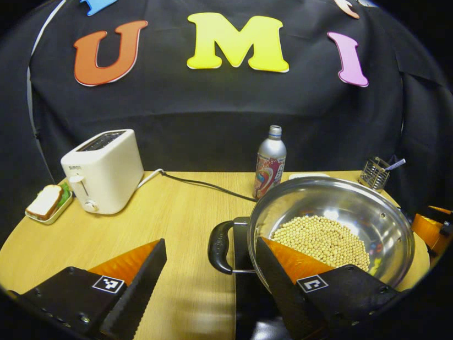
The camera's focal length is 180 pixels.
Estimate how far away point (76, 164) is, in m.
0.259
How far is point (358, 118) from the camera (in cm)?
48.7
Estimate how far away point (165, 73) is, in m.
0.467
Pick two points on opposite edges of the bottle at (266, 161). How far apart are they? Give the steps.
Real span ≈ 5.8 cm
Edges: (256, 160), (285, 164)
Span in pixels = √((285 - 256)² + (164 - 160)²) = 29 px
